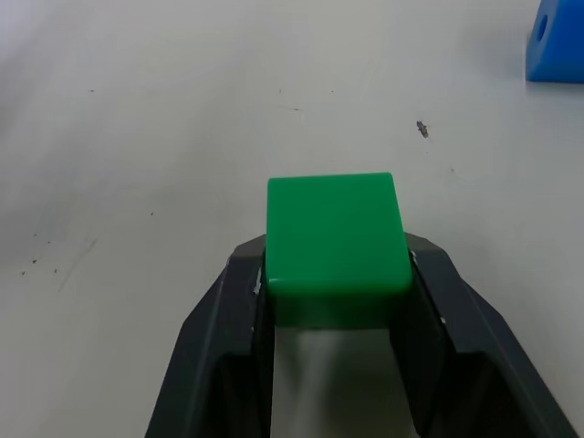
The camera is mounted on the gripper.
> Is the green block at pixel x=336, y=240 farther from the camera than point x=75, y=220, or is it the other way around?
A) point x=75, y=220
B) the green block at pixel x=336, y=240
A) point x=75, y=220
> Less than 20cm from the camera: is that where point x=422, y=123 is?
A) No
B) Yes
B) Yes
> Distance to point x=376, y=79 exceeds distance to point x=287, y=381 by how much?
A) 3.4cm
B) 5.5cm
B) 5.5cm
